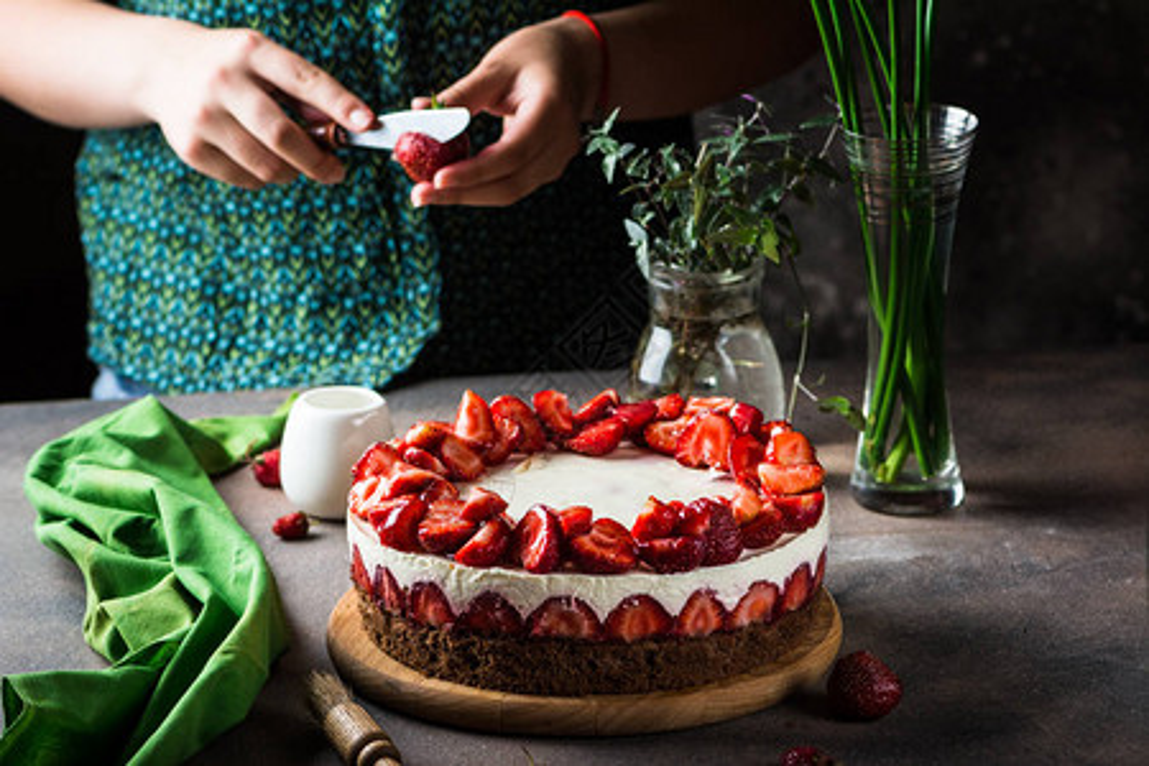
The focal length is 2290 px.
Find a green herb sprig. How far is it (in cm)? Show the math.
Pixel: (716, 192)
Endpoints: (631, 208), (841, 177)
Apparent size = sqrt((841 - 631)**2 + (208 - 177)**2) = 212 px
True size ~ 11.6 cm
Distance = focal length * true size / apparent size = 2290 * 11.6 / 212 = 125.3 cm
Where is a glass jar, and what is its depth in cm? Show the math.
Pixel: (708, 340)
Endpoints: (647, 279), (785, 397)
Apparent size = sqrt((785 - 647)**2 + (397 - 279)**2) = 182 px
True size ~ 10.1 cm
Distance = focal length * true size / apparent size = 2290 * 10.1 / 182 = 127.1 cm
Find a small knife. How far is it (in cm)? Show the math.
Pixel: (394, 128)
Endpoints: (312, 136), (468, 118)
Apparent size = sqrt((468 - 312)**2 + (136 - 118)**2) = 157 px
True size ~ 8.9 cm
Distance = focal length * true size / apparent size = 2290 * 8.9 / 157 = 129.8 cm
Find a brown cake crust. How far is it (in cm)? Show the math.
Pixel: (583, 654)
Endpoints: (374, 639), (782, 654)
Apparent size = sqrt((782 - 374)**2 + (654 - 639)**2) = 408 px
True size ~ 19.5 cm
Distance = focal length * true size / apparent size = 2290 * 19.5 / 408 = 109.4 cm
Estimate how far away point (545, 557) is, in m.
1.070
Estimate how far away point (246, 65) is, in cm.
135.1
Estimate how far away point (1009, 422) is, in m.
1.425
